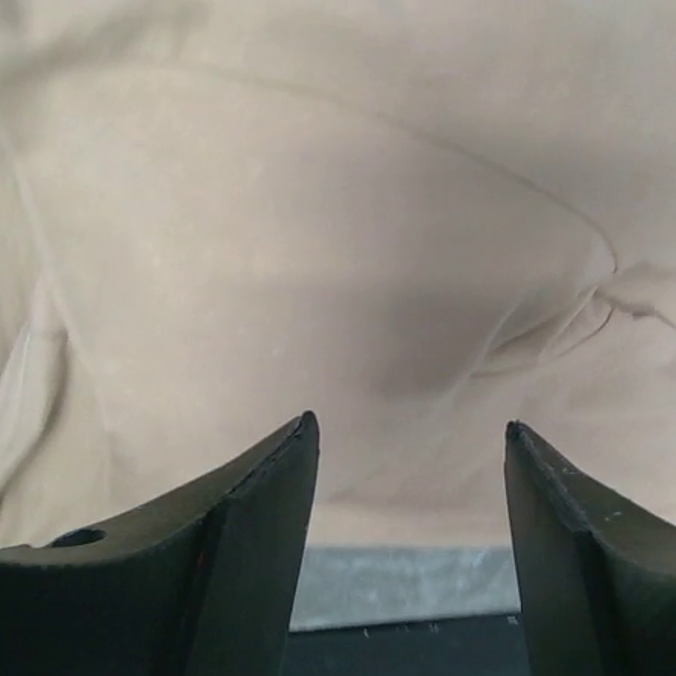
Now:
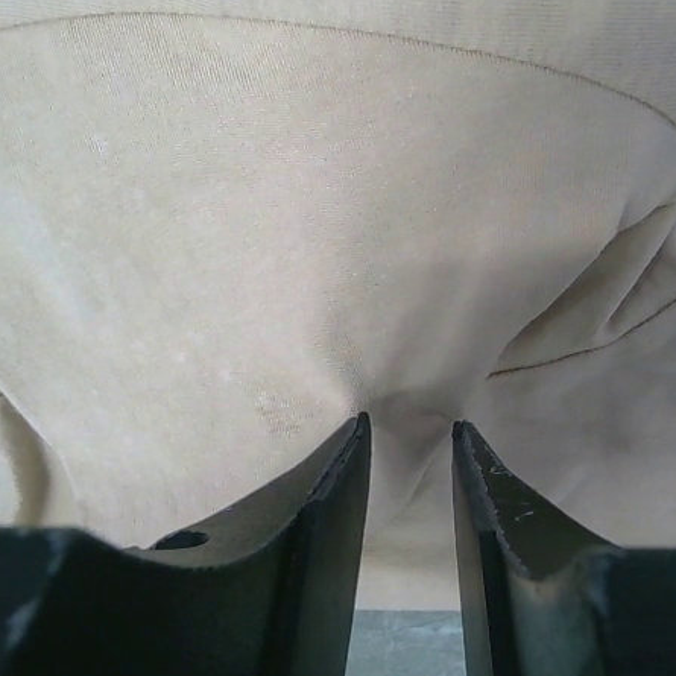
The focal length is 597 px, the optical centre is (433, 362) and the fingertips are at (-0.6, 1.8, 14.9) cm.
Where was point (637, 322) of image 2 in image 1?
[558, 353]
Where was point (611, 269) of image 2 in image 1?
[556, 318]
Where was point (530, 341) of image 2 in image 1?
[496, 356]
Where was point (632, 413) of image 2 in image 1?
[543, 413]
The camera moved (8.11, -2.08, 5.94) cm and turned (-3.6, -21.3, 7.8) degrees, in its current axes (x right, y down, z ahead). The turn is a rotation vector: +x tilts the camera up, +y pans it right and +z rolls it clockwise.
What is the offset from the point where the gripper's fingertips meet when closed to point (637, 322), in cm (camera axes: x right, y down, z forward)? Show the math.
Match in image 1: (558, 353)
Lens distortion: small
With the camera's turn undone = (558, 353) rotated by (3.6, 21.3, -7.8) degrees = (817, 274)
Shift in x = 817 - 637 = 180 px
Pixels from centre = 817 - 433 = 384 px
Depth = (focal length * move right - pixels from centre * move ahead) / shift = (597 * 8.11 - 384 * 5.94) / 180 = (4841.67 - 2280.96) / 180 = 2560.71 / 180 = 14.2 cm
Right of the camera = (x - centre x) * depth / focal length = (637 - 433) * 14.2 / 597 = 4.9 cm
Down from the camera = (y - centre y) * depth / focal length = (322 - 362) * 14.2 / 597 = -1.0 cm
Offset = (right, down, depth) - fingertips = (4.9, -1.0, 14.2) - (-0.6, 1.8, 14.9) = (5.5, -2.8, -0.7) cm
Between the fingers? no
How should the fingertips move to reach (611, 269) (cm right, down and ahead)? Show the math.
Match in image 1: (556, 318)
Lens distortion: small
With the camera's turn undone = (556, 318) rotated by (3.6, 21.3, -7.8) degrees = (809, 233)
Shift in x = 809 - 611 = 198 px
Pixels from centre = 809 - 433 = 376 px
Depth = (focal length * move right - pixels from centre * move ahead) / shift = (597 * 8.11 - 376 * 5.94) / 198 = (4841.67 - 2233.44) / 198 = 2608.23 / 198 = 13.2 cm
Right of the camera = (x - centre x) * depth / focal length = (611 - 433) * 13.2 / 597 = 3.9 cm
Down from the camera = (y - centre y) * depth / focal length = (269 - 362) * 13.2 / 597 = -2.1 cm
Offset = (right, down, depth) - fingertips = (3.9, -2.1, 13.2) - (-0.6, 1.8, 14.9) = (4.5, -3.9, -1.7) cm
Between the fingers? no
